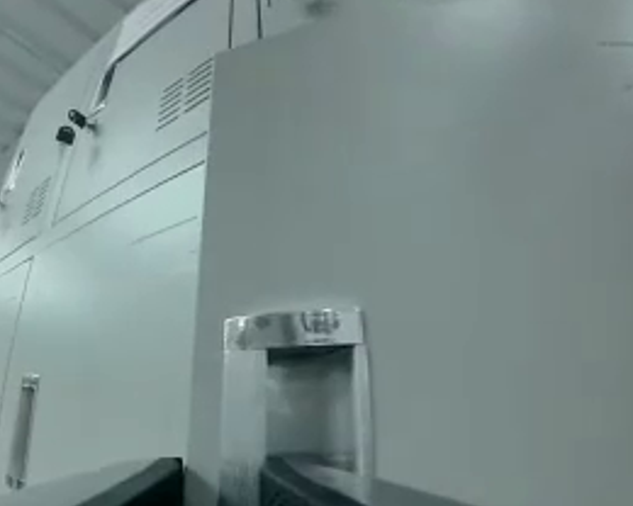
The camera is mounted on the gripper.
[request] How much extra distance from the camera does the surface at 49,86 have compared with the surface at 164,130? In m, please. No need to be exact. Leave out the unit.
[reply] 1.31
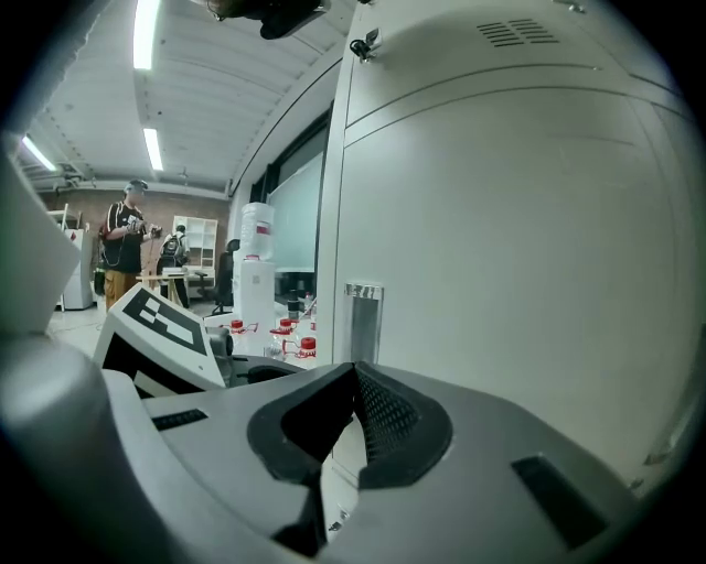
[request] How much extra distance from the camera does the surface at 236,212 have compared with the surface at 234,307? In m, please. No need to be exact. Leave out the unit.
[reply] 1.69
